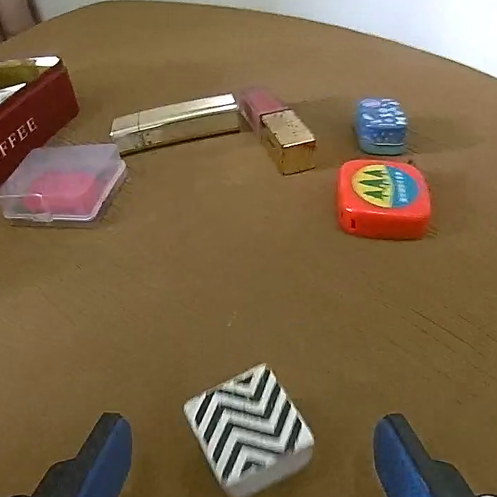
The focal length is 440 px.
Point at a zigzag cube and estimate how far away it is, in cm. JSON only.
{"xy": [256, 440], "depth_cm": 12.8}
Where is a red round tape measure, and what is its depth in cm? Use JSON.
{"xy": [380, 198], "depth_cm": 20.4}
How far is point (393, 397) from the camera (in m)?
0.17
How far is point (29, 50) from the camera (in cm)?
46.3
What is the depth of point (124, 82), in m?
0.35
